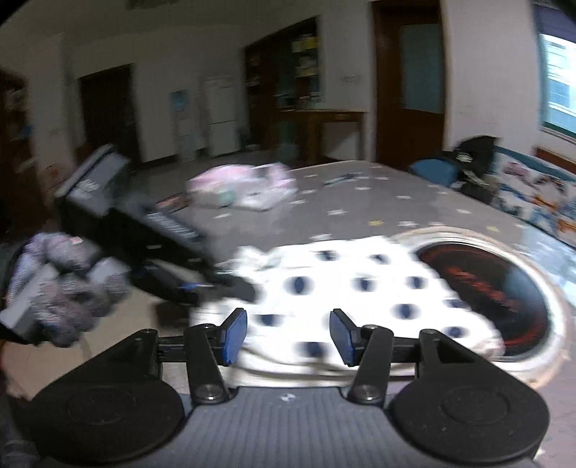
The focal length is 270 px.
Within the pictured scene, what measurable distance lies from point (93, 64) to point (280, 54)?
3.074m

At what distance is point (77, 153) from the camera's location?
287.3 centimetres

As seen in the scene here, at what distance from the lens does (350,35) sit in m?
2.137

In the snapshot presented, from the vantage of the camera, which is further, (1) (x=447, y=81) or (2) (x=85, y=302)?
(1) (x=447, y=81)

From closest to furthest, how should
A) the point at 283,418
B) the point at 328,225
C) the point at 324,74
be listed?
1. the point at 283,418
2. the point at 328,225
3. the point at 324,74

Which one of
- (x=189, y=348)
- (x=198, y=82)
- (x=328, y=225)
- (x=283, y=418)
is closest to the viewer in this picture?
(x=283, y=418)

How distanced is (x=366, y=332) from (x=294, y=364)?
9.0cm

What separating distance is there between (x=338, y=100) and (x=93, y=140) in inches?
149.16

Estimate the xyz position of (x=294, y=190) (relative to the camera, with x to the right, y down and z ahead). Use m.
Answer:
(0.016, -0.124, 0.562)

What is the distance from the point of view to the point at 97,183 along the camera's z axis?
161 mm

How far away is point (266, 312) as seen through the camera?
0.205m

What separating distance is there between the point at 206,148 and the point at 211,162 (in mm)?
535

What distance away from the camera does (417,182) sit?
2.062ft

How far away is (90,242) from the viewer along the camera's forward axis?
160 mm

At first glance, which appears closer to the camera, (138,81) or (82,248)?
(82,248)

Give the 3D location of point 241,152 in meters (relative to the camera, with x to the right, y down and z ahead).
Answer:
(-0.787, -1.681, 4.398)

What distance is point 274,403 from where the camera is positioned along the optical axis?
0.050 m

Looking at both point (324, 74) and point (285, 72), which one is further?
point (285, 72)

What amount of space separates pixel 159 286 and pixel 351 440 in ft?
0.739

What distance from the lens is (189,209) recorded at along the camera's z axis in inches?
20.65

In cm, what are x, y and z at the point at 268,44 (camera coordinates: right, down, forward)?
(-28.7, -324.8, 335.0)

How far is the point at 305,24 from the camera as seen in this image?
2570 mm

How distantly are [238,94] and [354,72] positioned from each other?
2.596m
